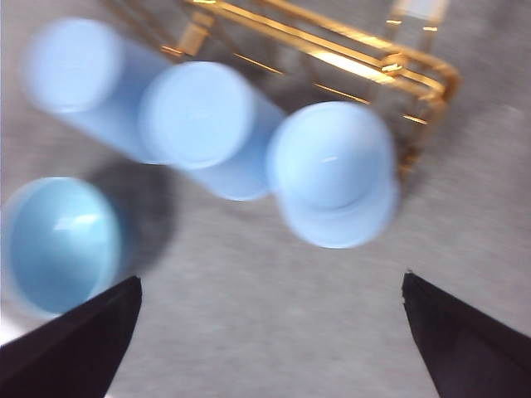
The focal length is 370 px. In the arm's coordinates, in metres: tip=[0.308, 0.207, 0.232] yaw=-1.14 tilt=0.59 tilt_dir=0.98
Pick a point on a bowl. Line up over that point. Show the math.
Bowl: at (58, 242)
Going straight down, the gripper lands at: (351, 262)
Gap right in the picture: about -0.285 m
Gap up in the picture: about 0.013 m
Picture right, in the arm's axes = (cos(yaw), sin(yaw)) = (cos(-1.14), sin(-1.14)) = (0.418, -0.909)
Picture up, in the arm's axes = (-sin(yaw), cos(yaw)) = (0.909, 0.418)
Move = gap right * picture right + gap up * picture up = -0.285 * (0.418, -0.909) + 0.013 * (0.909, 0.418) = (-0.107, 0.264) m
Target = tip + move = (0.308, 0.207) + (-0.107, 0.264) = (0.201, 0.471) m
Distance to move = sqrt((-0.107)^2 + 0.264^2) = 0.285 m
Already lined up (within 0.02 m)? 0.285 >= 0.02, so no
